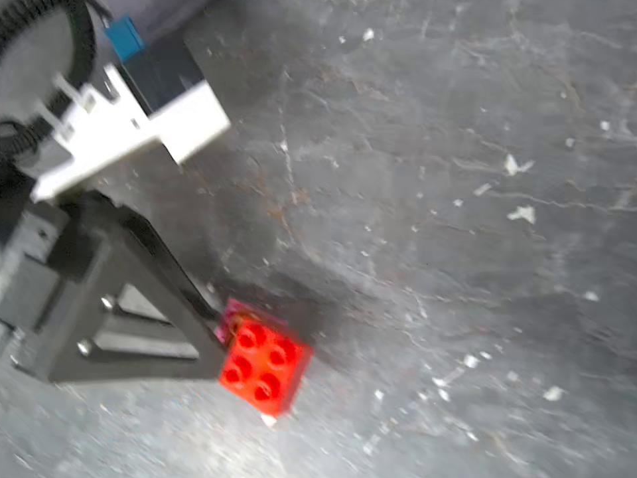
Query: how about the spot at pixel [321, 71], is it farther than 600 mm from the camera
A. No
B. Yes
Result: A.
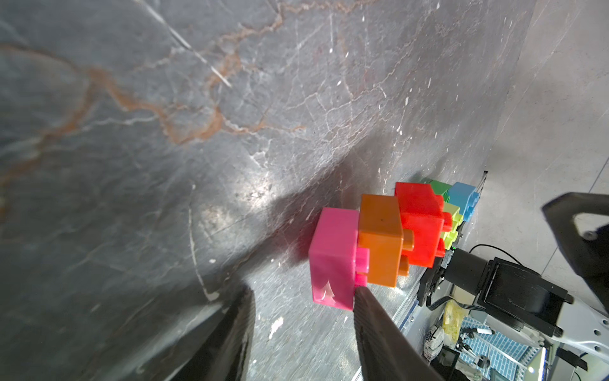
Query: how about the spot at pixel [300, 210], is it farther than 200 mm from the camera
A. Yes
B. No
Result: B.
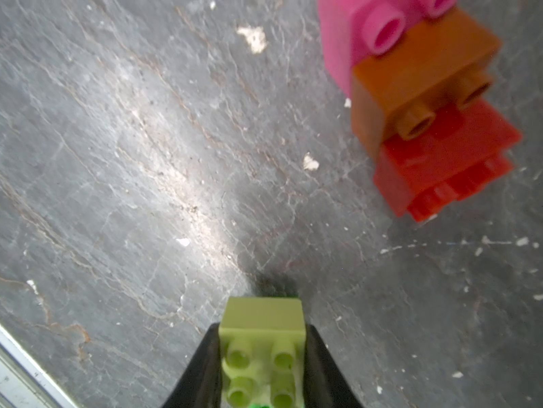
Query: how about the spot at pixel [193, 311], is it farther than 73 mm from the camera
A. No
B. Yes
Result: B.
